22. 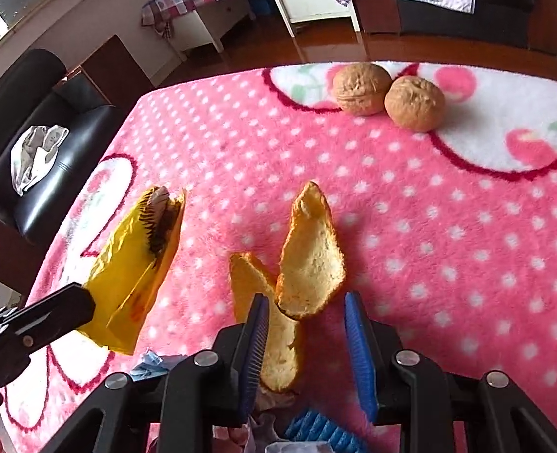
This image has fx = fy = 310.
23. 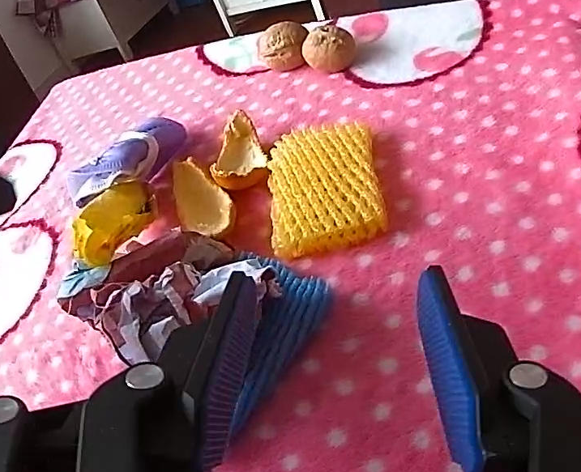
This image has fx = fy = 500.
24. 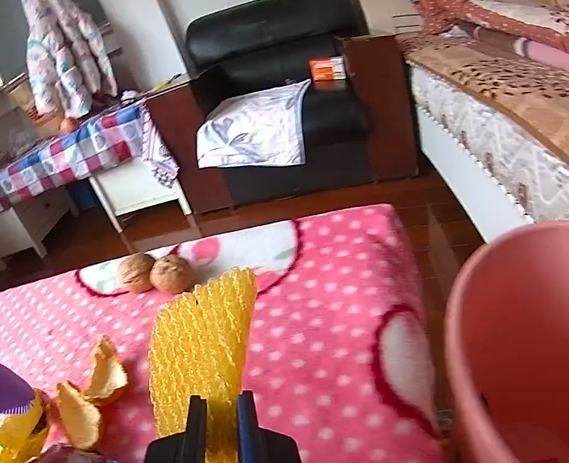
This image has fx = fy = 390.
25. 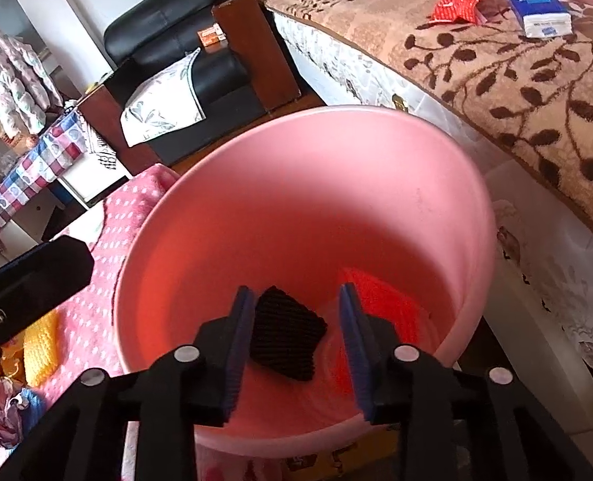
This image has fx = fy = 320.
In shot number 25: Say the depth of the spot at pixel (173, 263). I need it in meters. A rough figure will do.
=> 0.23 meters.
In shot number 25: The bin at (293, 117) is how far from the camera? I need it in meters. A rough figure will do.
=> 0.23 meters.
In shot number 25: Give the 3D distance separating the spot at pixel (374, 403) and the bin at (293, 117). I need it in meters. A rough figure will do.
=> 0.21 meters.
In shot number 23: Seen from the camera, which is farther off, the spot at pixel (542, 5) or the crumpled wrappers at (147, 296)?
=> The spot at pixel (542, 5).
